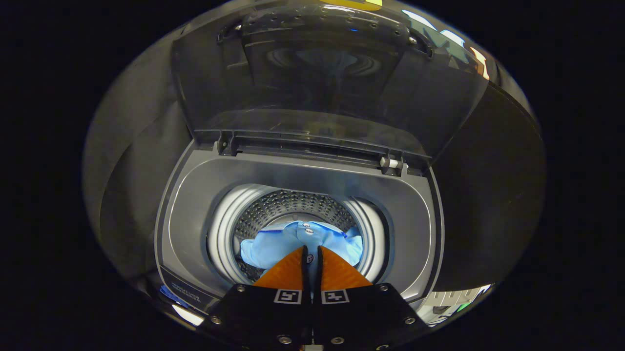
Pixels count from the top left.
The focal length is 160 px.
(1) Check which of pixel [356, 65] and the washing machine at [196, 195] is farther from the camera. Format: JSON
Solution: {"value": "washing machine at [196, 195]"}
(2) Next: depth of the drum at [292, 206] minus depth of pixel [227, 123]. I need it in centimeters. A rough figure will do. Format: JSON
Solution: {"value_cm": 7}
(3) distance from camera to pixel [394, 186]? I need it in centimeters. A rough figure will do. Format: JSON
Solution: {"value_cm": 20}
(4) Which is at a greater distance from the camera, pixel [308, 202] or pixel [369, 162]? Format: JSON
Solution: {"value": "pixel [308, 202]"}
